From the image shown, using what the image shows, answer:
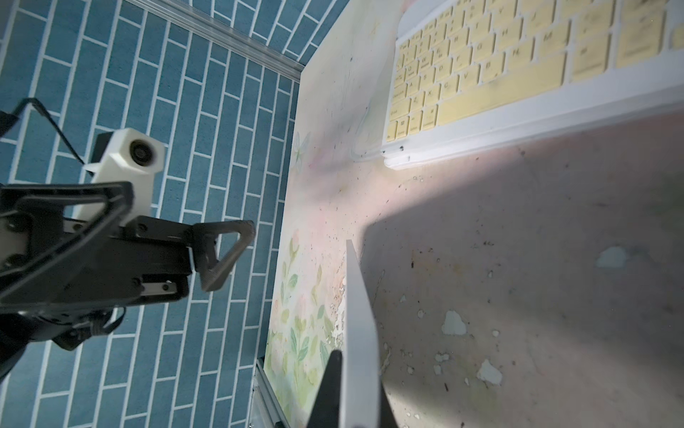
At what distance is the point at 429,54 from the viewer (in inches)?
8.70

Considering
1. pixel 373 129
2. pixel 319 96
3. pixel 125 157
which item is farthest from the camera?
pixel 319 96

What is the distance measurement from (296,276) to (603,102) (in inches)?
17.40

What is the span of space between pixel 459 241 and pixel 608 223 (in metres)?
0.082

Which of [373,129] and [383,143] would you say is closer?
[383,143]

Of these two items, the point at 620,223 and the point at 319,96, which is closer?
the point at 620,223

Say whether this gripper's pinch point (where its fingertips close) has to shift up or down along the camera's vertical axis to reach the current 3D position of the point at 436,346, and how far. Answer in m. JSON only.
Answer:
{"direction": "down", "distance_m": 0.043}

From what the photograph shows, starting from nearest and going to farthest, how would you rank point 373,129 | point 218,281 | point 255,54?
1. point 218,281
2. point 373,129
3. point 255,54

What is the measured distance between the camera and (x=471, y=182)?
0.188 metres

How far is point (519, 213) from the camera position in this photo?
0.157 meters

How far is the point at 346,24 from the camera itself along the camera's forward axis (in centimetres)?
42.9

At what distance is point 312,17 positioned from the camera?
51.8cm

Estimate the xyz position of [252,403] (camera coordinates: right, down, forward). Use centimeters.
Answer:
(-23.0, 42.1, 59.5)

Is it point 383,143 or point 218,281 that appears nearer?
point 218,281

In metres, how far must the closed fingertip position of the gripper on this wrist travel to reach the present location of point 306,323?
0.332

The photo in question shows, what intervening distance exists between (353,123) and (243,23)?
42.6 cm

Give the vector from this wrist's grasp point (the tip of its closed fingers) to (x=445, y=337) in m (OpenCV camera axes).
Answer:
(0.078, 0.034, 0.092)

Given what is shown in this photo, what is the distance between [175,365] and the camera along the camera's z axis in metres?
0.523

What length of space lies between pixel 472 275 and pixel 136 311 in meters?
0.620

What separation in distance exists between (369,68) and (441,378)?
0.356 metres

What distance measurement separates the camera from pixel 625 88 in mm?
113

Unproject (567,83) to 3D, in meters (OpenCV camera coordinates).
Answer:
(0.122, -0.071, 0.132)

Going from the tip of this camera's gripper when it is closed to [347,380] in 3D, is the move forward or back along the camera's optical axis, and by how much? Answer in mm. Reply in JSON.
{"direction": "back", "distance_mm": 31}

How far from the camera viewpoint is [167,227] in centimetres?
20.6

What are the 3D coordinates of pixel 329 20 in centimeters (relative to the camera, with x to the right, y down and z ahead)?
(-3.4, -40.5, 52.0)

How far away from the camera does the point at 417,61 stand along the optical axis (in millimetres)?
233

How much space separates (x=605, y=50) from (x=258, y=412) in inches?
28.76
